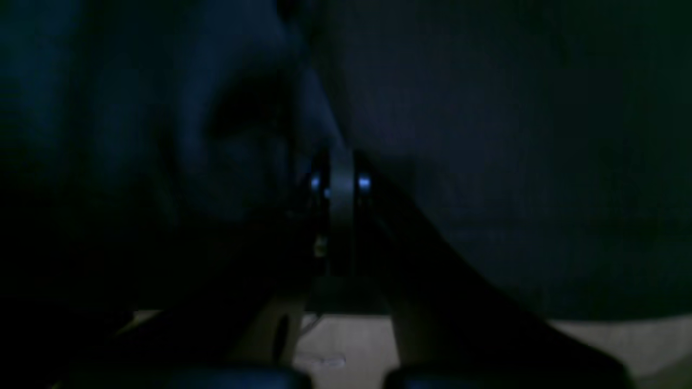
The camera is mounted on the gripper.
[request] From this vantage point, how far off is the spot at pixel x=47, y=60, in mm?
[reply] 137 mm
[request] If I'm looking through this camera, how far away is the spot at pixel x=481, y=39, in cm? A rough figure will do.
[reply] 12 cm
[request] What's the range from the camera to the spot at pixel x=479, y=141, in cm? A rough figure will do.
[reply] 13 cm
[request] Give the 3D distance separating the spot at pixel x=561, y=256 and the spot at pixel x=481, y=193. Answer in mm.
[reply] 54 mm
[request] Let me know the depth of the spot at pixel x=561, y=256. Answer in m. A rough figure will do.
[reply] 0.15 m
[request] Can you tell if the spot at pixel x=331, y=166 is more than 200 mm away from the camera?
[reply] No
